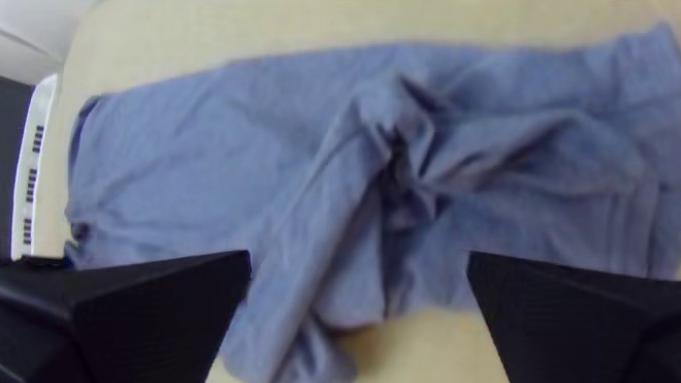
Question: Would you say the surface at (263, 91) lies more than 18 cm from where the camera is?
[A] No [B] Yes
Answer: B

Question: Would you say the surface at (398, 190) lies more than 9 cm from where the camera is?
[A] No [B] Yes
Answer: B

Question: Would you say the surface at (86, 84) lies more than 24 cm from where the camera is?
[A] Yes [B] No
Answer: A

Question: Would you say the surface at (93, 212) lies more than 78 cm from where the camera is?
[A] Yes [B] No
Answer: B

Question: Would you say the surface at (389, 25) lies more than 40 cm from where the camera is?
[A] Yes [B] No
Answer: B

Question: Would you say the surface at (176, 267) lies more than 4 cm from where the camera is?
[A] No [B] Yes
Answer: B

